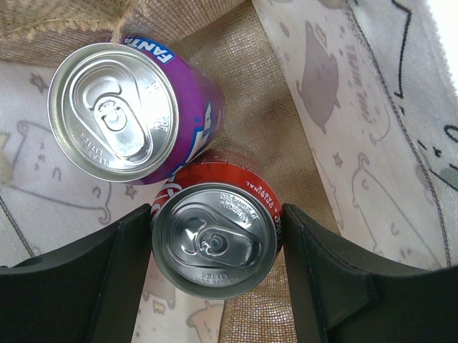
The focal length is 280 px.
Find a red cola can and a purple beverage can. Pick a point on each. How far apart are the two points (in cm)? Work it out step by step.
Red cola can: pixel (217, 214), depth ~ 11.2 cm
Purple beverage can: pixel (134, 111), depth ~ 10.8 cm
Gap across the image ~ 5.1 cm
Depth gap = 11.2 - 10.8 = 0.4 cm
Straight-line distance = sqrt(gap across the image**2 + depth gap**2) = sqrt(5.1**2 + 0.4**2) = 5.1 cm
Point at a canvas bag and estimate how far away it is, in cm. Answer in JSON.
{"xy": [232, 44], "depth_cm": 20.3}
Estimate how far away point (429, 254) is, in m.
0.116
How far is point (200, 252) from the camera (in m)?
0.114
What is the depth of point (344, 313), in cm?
6.4
